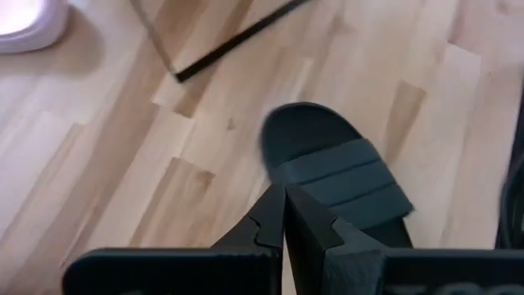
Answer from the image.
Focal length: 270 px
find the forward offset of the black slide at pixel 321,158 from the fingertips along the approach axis ~9.8 centimeters
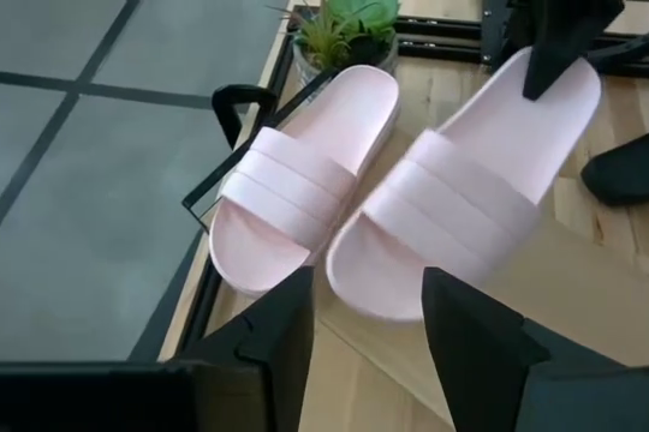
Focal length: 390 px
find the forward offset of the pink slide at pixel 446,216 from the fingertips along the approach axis ~13.0 centimeters
